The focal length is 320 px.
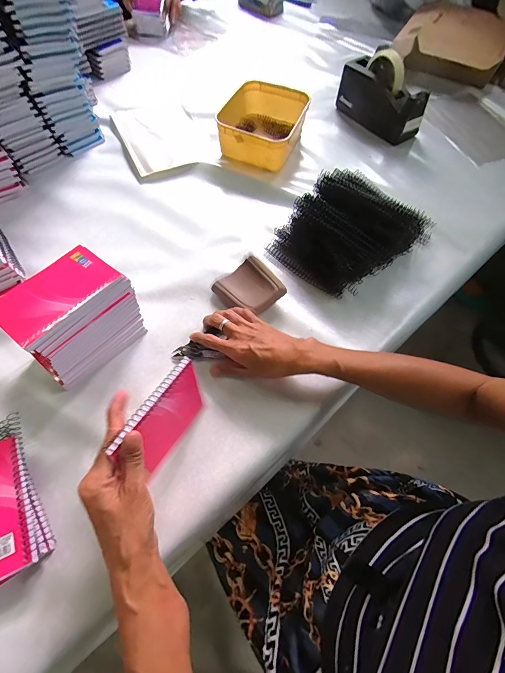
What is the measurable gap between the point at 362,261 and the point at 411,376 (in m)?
0.190

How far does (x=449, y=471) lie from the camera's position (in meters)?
1.113

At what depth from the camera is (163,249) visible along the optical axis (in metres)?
0.553

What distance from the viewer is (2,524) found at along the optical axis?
317mm

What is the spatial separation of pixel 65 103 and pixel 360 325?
0.701 metres

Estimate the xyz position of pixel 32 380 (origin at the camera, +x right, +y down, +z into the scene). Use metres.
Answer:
(-0.299, 0.059, 0.431)

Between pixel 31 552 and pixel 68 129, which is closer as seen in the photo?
pixel 31 552

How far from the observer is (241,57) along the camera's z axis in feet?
3.224

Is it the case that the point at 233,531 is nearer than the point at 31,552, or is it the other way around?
the point at 31,552

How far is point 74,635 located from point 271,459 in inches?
9.89

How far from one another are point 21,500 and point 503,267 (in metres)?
1.518

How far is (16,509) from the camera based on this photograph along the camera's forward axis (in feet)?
1.066

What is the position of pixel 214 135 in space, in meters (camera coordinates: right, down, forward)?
(-0.085, -0.450, 0.710)

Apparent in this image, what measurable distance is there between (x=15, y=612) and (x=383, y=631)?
355 mm

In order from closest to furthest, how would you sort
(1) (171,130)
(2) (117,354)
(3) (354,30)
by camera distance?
(2) (117,354) < (1) (171,130) < (3) (354,30)

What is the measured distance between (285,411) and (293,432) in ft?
0.092

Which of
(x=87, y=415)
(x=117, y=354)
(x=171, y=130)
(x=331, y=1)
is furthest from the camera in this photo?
(x=331, y=1)

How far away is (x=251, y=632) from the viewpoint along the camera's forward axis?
399 millimetres

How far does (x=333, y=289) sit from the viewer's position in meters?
0.513

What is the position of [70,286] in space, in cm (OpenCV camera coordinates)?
(-21.5, -5.9, 37.5)

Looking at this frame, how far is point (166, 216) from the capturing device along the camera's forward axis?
0.599 m

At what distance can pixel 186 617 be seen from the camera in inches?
10.67

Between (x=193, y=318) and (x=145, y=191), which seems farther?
(x=145, y=191)
